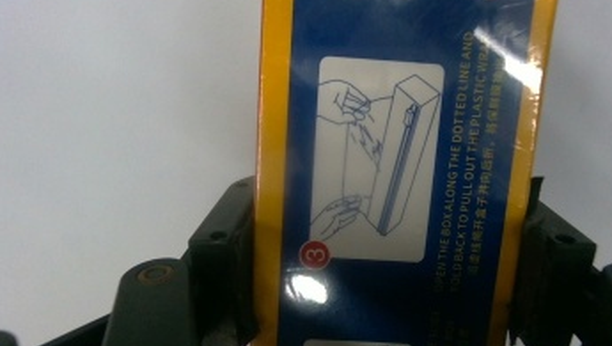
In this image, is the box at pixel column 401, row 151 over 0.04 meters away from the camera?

Yes

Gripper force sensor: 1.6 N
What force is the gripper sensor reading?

The gripper force sensor reads 1.6 N.

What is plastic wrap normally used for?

It is normally used to cover or wrap food to keep it fresh.

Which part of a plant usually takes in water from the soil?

The roots

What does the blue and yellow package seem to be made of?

Glossy printed cardboard

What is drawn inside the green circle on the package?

The circle is red, with a 3.

